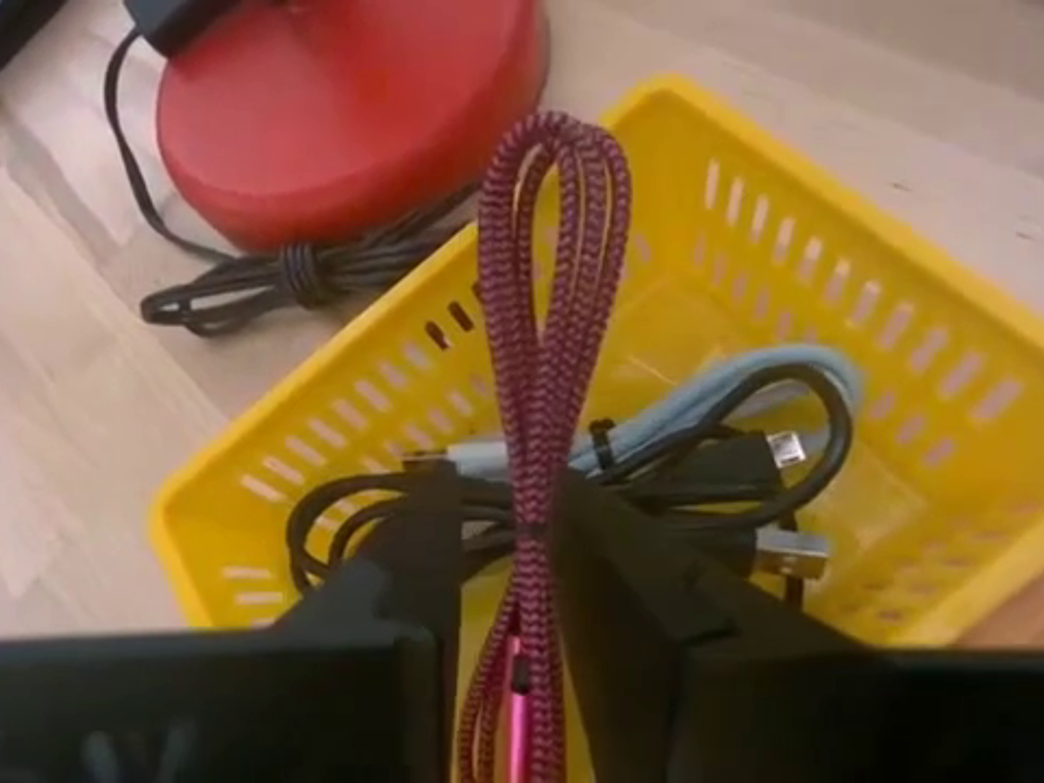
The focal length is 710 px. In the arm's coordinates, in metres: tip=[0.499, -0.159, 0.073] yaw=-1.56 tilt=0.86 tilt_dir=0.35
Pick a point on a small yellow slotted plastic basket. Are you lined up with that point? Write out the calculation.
Small yellow slotted plastic basket: pixel (1003, 455)
Going straight down, the gripper lands at: (608, 586)
Offset right in the image ~ 0.077 m
Offset up in the image ~ 0.013 m
Image right, in the arm's axes = (cos(yaw), sin(yaw)) = (cos(-1.56), sin(-1.56)) = (0.011, -1.000)
Image up, in the arm's axes = (-sin(yaw), cos(yaw)) = (1.000, 0.011)
Move = offset right * image right + offset up * image up = 0.077 * (0.011, -1.000) + 0.013 * (1.000, 0.011) = (0.014, -0.077) m
Goal = tip + move = (0.499, -0.159) + (0.014, -0.077) = (0.513, -0.236) m
Distance to move = sqrt(0.014**2 + (-0.077)**2) = 0.078 m
Lined up (within 0.02 m)? 0.078 >= 0.02, so no
